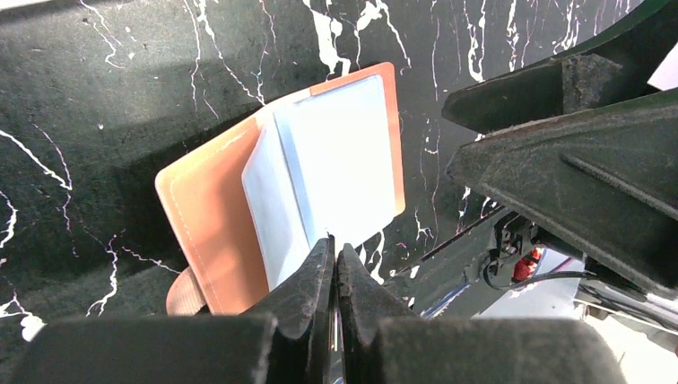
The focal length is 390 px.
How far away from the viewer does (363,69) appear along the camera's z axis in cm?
21.7

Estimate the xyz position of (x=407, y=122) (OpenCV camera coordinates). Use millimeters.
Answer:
(46, -46, 261)

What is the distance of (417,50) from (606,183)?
156mm

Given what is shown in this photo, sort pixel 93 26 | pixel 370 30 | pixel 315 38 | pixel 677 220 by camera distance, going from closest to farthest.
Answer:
pixel 677 220 → pixel 93 26 → pixel 315 38 → pixel 370 30

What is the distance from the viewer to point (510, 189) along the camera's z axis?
0.422 ft

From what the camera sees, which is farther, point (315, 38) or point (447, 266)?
point (447, 266)

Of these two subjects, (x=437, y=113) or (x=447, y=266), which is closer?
(x=437, y=113)

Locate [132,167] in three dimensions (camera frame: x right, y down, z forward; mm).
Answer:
(-85, -10, 160)

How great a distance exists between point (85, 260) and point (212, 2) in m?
0.12

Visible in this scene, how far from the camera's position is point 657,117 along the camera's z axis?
106 millimetres

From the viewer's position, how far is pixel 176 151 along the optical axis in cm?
16.9

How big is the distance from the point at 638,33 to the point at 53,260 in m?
0.26

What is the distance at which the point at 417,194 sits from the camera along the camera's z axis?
0.29m

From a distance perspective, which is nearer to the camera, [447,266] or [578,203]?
[578,203]

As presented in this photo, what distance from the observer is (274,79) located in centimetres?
18.9

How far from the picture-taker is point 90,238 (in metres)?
0.16

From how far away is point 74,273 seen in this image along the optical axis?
0.517 feet

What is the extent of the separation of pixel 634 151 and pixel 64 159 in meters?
0.19

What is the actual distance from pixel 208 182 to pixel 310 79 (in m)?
0.07

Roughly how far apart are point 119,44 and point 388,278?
23.6 cm

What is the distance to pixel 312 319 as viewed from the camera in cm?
7.4

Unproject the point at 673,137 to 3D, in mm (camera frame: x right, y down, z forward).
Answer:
(96, -16, 110)

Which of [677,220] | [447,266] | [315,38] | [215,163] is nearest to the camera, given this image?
[677,220]
